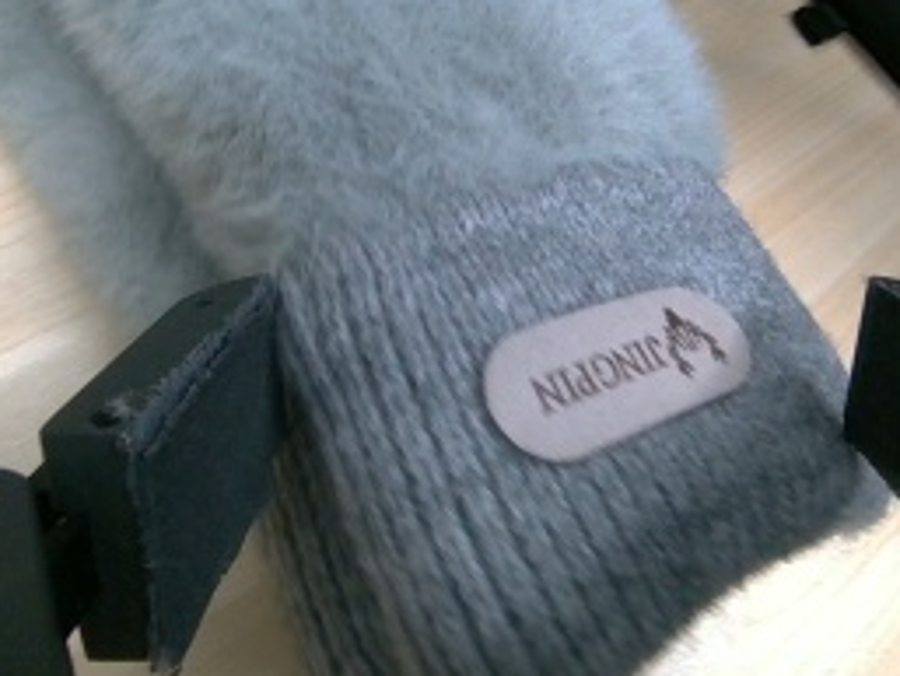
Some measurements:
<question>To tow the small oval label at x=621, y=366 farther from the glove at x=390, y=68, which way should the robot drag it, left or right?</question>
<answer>right</answer>
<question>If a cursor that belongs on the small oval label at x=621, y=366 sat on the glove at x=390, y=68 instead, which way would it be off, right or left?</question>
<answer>left</answer>
